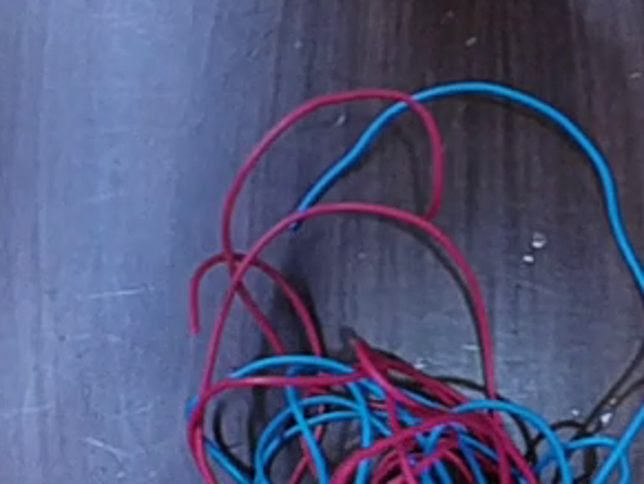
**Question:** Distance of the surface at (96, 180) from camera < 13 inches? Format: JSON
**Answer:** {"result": true}

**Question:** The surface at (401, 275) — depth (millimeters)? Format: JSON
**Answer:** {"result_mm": 187}

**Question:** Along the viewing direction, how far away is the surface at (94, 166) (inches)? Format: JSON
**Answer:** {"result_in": 8}

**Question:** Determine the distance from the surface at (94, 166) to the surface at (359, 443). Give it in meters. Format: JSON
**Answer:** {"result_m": 0.10}

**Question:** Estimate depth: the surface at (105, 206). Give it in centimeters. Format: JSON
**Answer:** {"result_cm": 19}

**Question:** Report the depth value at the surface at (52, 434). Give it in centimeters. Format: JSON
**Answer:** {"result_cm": 19}

